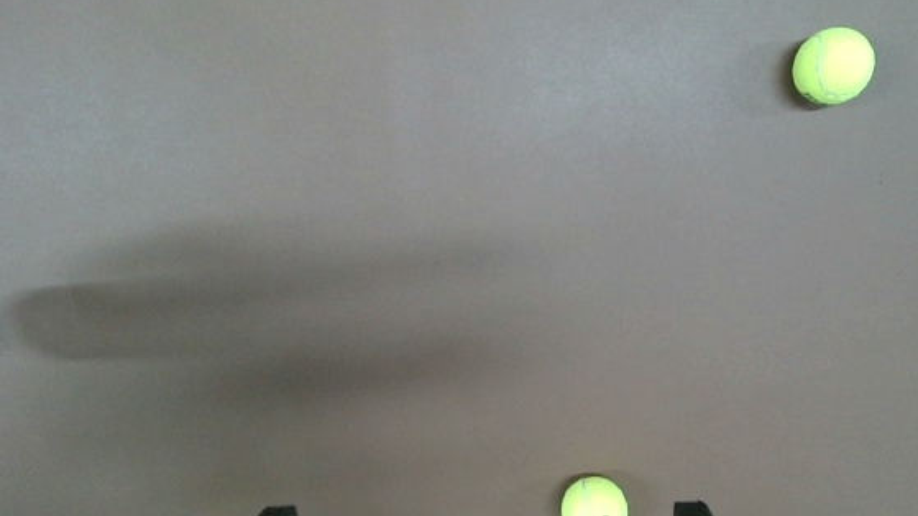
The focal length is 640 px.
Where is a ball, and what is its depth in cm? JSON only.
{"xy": [833, 66], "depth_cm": 54.3}
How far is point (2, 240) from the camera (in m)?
0.628
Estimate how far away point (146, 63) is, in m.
0.594
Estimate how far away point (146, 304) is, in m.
0.643
